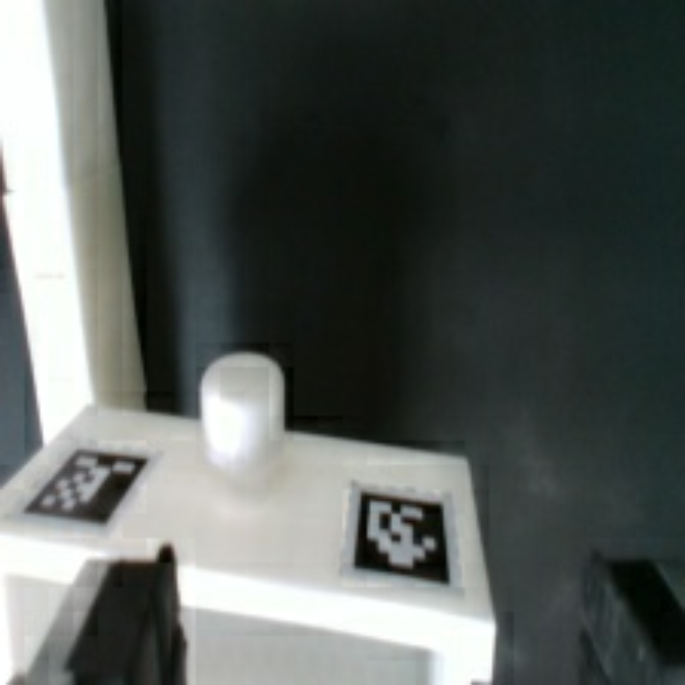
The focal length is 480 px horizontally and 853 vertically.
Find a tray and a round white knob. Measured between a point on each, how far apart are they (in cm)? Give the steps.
Tray: at (276, 515), depth ≈ 11.2 cm
Round white knob: at (246, 414), depth ≈ 10.3 cm
Offset across the image ≈ 1.5 cm
Depth offset = 11.2 - 10.3 = 0.9 cm
Total distance = sqrt(offset across the image^2 + depth offset^2) = sqrt(1.5^2 + 0.9^2) = 1.7 cm
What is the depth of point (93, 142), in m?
0.160
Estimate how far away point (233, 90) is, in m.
0.165
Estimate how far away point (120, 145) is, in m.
0.173
